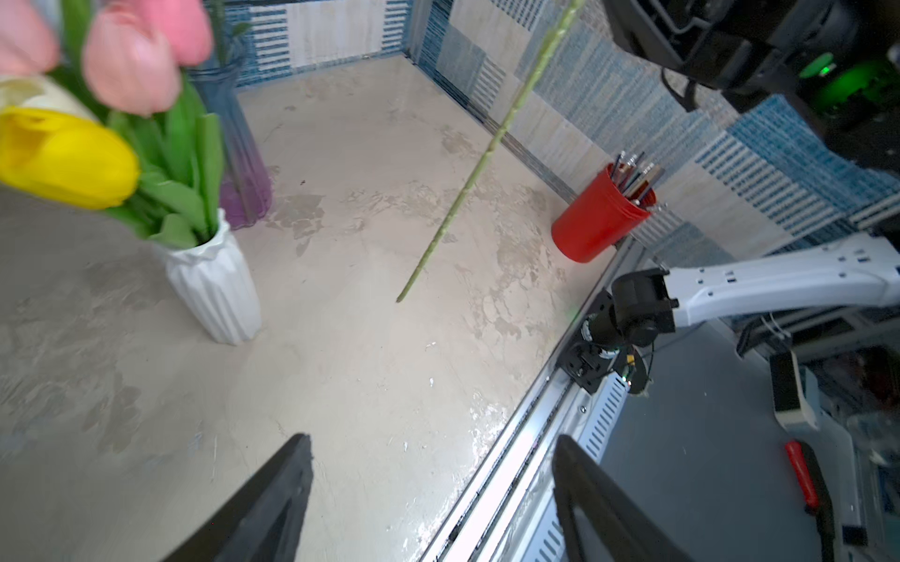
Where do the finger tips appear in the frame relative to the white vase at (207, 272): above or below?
below

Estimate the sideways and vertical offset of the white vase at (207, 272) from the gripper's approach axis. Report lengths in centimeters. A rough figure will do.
left 19 cm, down 3 cm

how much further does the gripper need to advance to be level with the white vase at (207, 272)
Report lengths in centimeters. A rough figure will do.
about 17 cm

